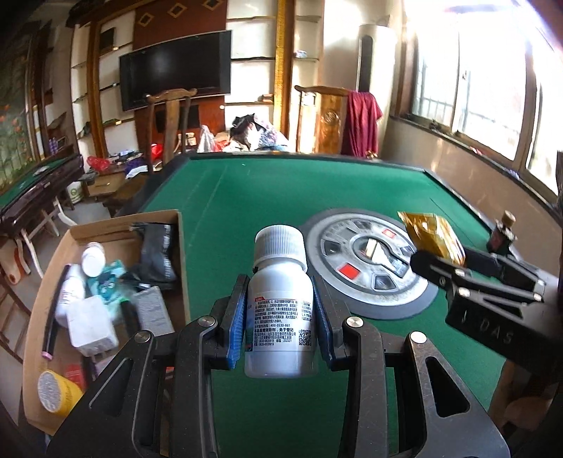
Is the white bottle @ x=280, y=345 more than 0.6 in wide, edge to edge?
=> yes
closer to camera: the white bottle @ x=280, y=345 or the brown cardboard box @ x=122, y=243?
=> The white bottle sits closer.
